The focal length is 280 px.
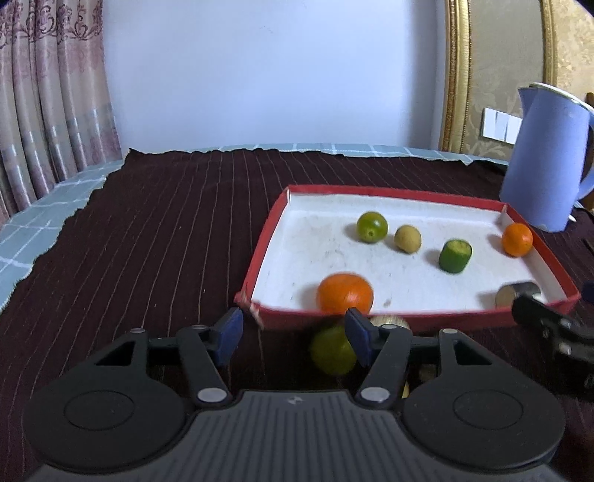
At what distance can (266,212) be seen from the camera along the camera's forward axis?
353mm

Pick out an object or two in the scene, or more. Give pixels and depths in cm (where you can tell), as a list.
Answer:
- tan round fruit (407,238): 26.3 cm
- dark striped cloth (149,237): 31.2 cm
- blue kettle (546,159)
- yellow-green fruit (332,350): 16.0 cm
- red-rimmed white tray (260,256): 23.3 cm
- green round fruit (372,227): 27.6 cm

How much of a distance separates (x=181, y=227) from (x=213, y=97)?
27.33 inches

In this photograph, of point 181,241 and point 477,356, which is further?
point 181,241

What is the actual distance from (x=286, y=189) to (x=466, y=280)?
0.223 m

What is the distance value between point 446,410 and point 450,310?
18.9 cm

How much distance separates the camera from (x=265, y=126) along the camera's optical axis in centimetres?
85.2

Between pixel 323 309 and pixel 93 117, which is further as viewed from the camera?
pixel 93 117

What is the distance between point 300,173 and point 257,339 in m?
0.325

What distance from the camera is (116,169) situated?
22.69 inches

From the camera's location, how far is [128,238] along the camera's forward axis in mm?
313

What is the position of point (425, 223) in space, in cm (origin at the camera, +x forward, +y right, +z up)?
(31.9, 16.3, 2.9)

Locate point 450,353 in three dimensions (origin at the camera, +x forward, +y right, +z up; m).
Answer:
(0.073, 0.049, -0.034)

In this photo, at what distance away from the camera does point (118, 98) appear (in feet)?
2.727

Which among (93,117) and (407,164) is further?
(93,117)

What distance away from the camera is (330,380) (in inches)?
6.64

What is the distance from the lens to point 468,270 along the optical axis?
24.7 cm

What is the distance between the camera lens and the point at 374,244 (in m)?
0.288
